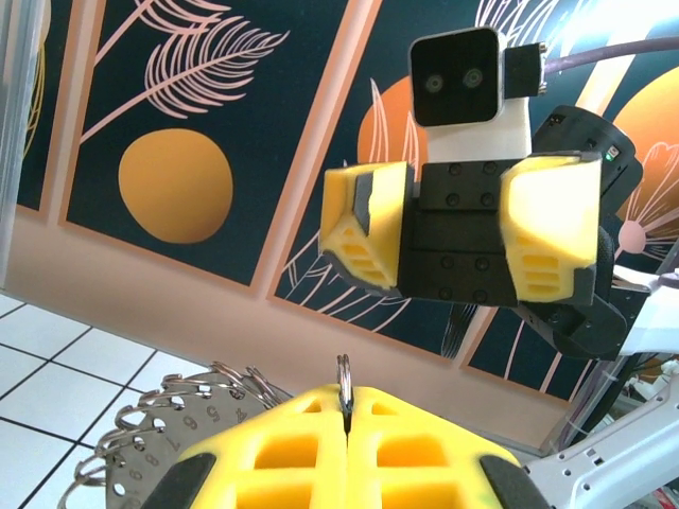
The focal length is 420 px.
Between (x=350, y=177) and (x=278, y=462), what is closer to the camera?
(x=278, y=462)

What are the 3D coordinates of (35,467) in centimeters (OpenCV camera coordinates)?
(-29.3, 20.4, 40.3)

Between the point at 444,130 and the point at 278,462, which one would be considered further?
the point at 444,130

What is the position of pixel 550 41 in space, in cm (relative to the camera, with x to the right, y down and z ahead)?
(28.9, -29.2, 56.5)

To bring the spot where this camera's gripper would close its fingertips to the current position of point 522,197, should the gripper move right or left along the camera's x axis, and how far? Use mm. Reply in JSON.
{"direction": "right", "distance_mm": 52}

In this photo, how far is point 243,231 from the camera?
2.166 ft

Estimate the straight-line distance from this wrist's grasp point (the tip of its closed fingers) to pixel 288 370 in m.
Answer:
0.653

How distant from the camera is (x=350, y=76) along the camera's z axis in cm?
58.6

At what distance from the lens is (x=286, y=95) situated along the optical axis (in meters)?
0.597

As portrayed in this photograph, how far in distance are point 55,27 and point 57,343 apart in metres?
0.435

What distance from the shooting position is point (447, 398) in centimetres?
73.2

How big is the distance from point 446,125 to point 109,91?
1.890 ft

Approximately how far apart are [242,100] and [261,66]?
0.177 feet

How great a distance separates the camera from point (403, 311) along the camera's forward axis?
27.17 inches

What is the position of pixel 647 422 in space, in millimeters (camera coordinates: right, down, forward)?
(277, 148, 371)

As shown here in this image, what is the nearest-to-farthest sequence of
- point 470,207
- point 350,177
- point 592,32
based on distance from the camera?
point 350,177, point 470,207, point 592,32

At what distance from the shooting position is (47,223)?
66.1cm

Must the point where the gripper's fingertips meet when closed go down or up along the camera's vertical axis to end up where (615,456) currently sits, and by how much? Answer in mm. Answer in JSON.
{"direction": "down", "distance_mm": 144}

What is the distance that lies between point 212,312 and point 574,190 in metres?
0.644

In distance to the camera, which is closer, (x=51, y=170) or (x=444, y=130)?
(x=444, y=130)

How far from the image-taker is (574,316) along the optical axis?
26.6cm

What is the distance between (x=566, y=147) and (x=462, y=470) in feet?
0.799

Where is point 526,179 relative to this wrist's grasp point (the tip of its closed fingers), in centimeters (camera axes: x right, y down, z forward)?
(5.4, -5.7, 2.8)

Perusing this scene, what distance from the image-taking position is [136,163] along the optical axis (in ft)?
2.073

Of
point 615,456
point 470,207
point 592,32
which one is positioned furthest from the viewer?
point 592,32

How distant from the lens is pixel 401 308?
688 millimetres
